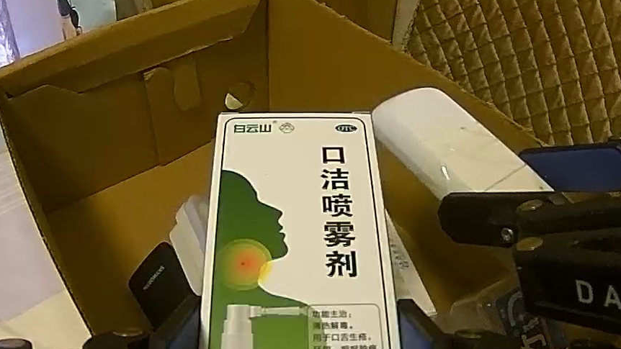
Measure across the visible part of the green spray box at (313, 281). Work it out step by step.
Physical size ~ 5.2 cm
Opposite edges: (203, 283), (392, 281)
Size in pixels = sqrt((392 - 203)**2 + (283 - 281)**2) = 189 px
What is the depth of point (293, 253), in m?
0.15
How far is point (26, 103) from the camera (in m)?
0.30
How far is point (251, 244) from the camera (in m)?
0.15
